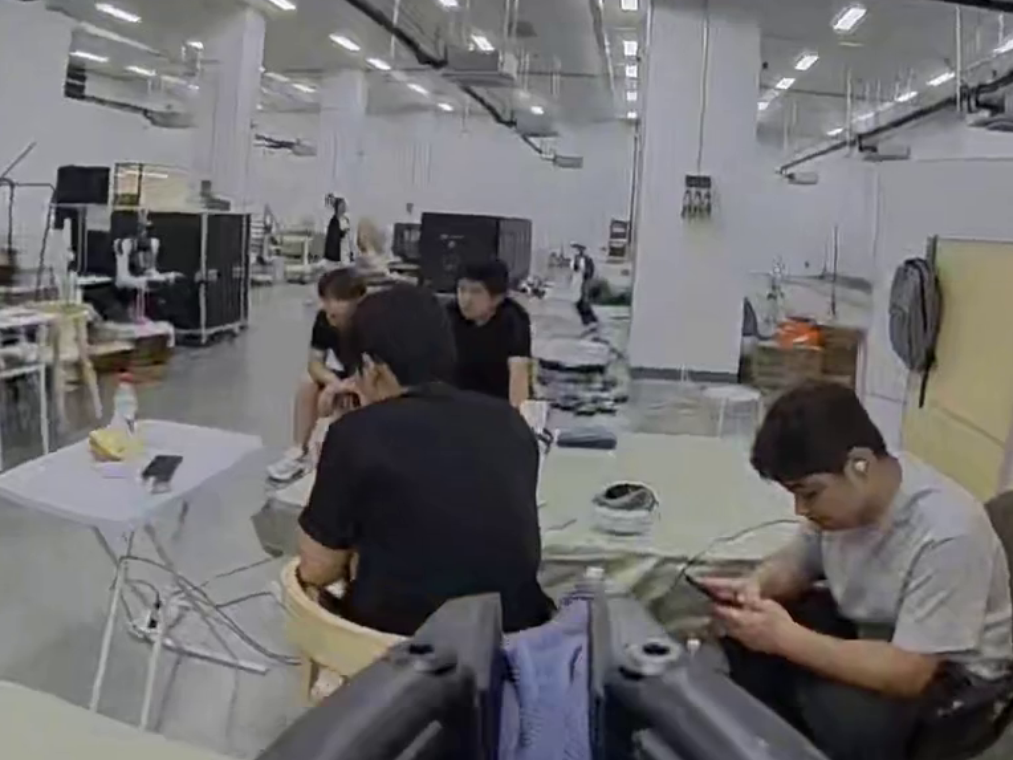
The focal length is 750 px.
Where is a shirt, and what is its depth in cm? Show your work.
Location: (424, 484)
Edge pixels: (299, 520), (536, 502)
Span in pixels = √((536 − 299)² + (520 − 502)²) = 238 px
True span ≈ 40.4 cm
Distance = focal length × true span / span in pixels = 750 × 40.4 / 238 = 127.3 cm
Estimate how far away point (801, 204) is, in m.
7.368
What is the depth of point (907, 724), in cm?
109.4
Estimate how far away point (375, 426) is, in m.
1.214
